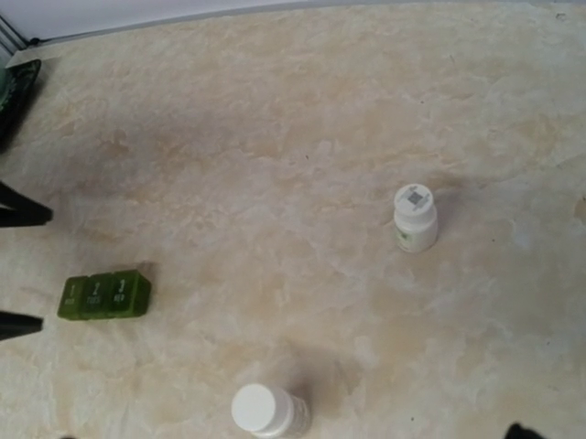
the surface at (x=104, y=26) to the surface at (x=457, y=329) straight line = 716 mm
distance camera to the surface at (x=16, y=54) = 803 mm
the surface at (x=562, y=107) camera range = 347 mm
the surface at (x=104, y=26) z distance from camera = 718 mm
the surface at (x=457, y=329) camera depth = 298 mm
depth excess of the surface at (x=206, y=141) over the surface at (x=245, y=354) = 128 mm
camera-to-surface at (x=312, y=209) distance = 385 mm
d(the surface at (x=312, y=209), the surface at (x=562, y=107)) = 226 mm
